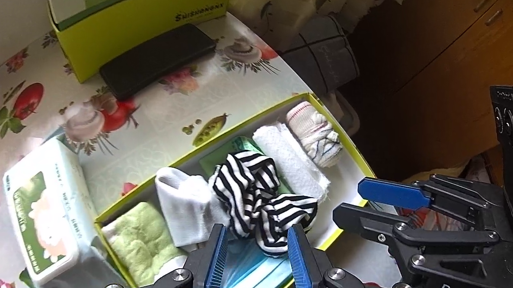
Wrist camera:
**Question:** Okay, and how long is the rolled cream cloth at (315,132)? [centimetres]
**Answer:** I make the rolled cream cloth at (315,132) about 8.1 cm.

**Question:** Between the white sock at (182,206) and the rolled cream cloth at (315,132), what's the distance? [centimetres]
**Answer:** About 16.3 cm apart.

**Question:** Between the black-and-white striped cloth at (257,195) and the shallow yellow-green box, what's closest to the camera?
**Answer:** Looks like the black-and-white striped cloth.

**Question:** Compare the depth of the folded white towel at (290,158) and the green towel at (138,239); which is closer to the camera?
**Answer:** Going with the green towel.

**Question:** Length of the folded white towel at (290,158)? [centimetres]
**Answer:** Approximately 10.3 cm.

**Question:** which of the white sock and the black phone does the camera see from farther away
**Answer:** The black phone.

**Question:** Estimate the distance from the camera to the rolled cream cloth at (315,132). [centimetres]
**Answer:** Roughly 24.8 cm.

